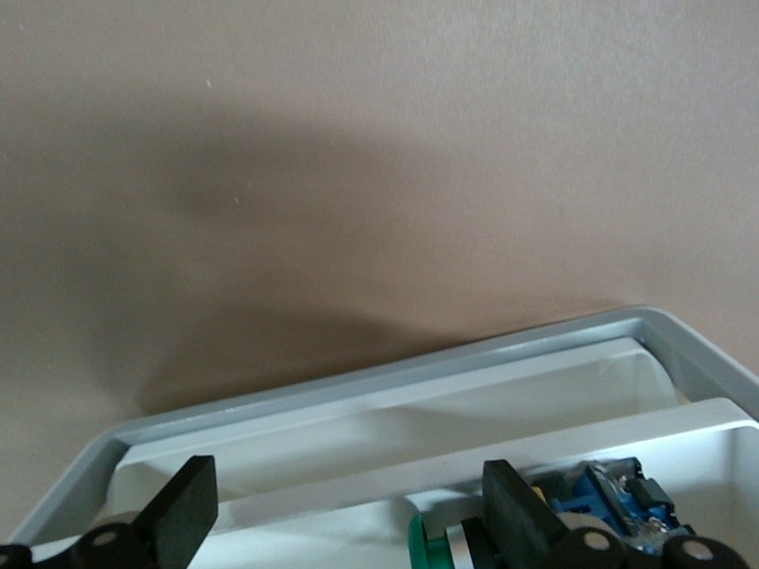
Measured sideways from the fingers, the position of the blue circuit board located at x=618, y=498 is 0.08 metres right.
